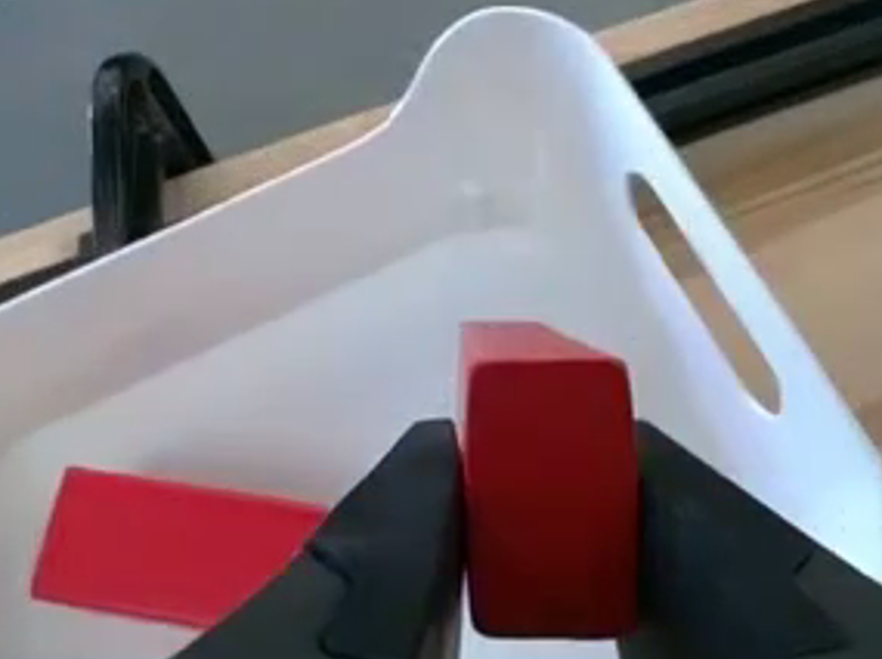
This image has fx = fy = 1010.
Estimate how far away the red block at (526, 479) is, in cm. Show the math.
True size: about 1.6 cm
Endpoints: (465, 479), (635, 479)
Size in pixels = 635 - 465 = 170 px
Depth = focal length * true size / size in pixels = 1010 * 1.6 / 170 = 9.5 cm
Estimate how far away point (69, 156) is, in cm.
138.7
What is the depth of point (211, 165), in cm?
29.6
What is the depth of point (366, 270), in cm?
27.5
